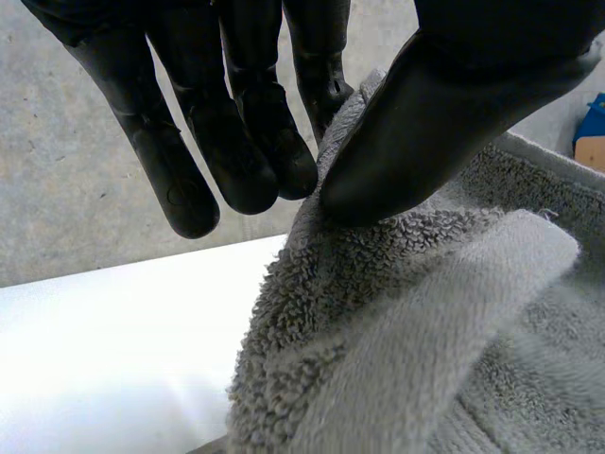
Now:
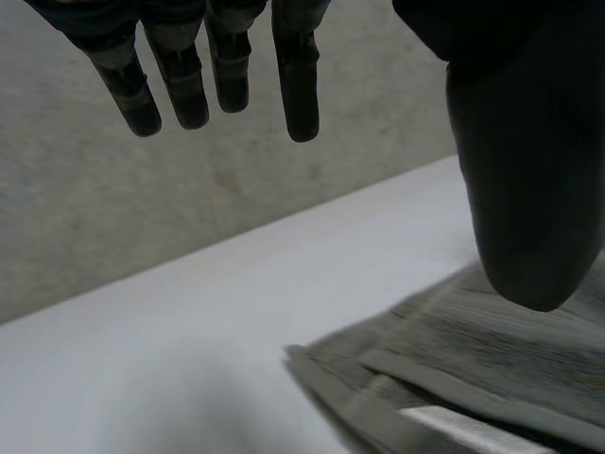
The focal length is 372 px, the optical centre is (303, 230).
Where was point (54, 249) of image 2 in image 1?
[75, 215]
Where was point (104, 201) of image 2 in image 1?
[138, 175]
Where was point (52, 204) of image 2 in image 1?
[85, 167]
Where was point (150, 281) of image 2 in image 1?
[172, 267]
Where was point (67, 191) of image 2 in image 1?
[103, 156]
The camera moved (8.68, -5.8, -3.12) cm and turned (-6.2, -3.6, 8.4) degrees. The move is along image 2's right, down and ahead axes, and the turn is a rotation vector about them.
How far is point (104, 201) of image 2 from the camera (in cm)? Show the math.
Match in image 1: (138, 175)
Lens distortion: small
With the camera's turn undone = (138, 175) rotated by (6.2, 3.6, -8.4) degrees = (153, 158)
Shift in x = 153 - 104 = 49 px
Pixels from centre = 153 - 303 = -150 px
Depth = (focal length * move right - pixels from centre * move ahead) / shift = (372 * 8.68 - (-150) * (-3.12)) / 49 = (3228.96 - 468) / 49 = 2760.96 / 49 = 56.3 cm
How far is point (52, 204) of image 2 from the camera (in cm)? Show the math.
Match in image 1: (85, 167)
Lens distortion: small
With the camera's turn undone = (85, 167) rotated by (6.2, 3.6, -8.4) degrees = (102, 158)
Shift in x = 102 - 52 = 50 px
Pixels from centre = 102 - 303 = -201 px
Depth = (focal length * move right - pixels from centre * move ahead) / shift = (372 * 8.68 - (-201) * (-3.12)) / 50 = (3228.96 - 627.12) / 50 = 2601.84 / 50 = 52.0 cm
